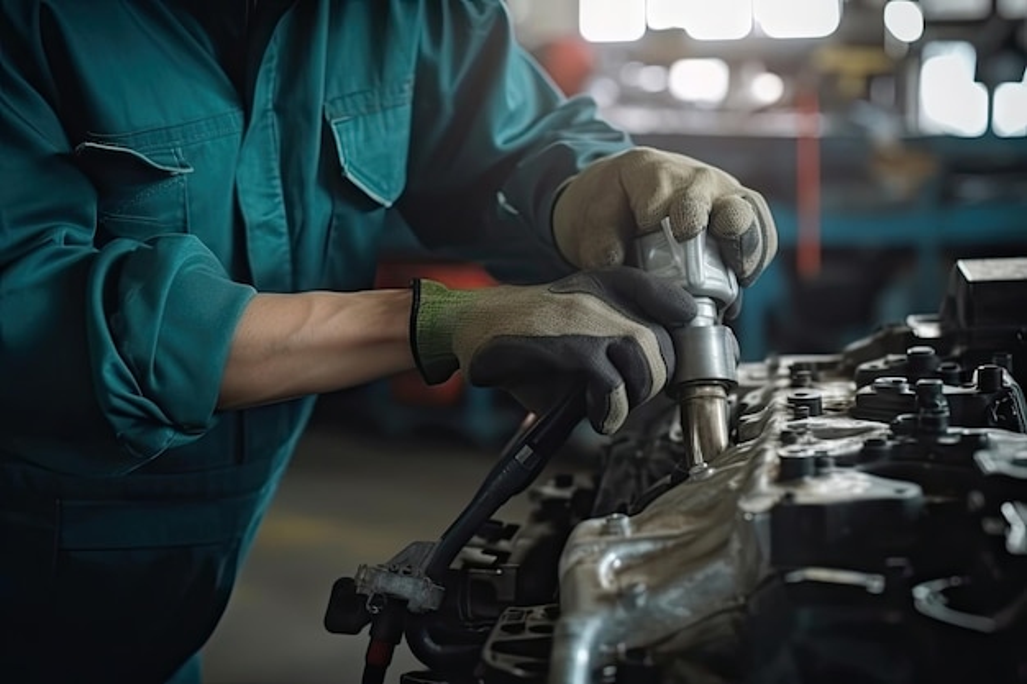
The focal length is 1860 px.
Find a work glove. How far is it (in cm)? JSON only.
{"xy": [555, 340], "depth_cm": 125.2}
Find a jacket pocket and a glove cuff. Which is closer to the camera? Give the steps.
Jacket pocket: at (373, 138), depth ≈ 160.2 cm
Glove cuff: at (433, 328), depth ≈ 131.4 cm
Depths: 131.4 < 160.2
Closer: glove cuff
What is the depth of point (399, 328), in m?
1.337
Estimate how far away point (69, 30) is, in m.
1.395
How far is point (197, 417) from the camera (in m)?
1.283
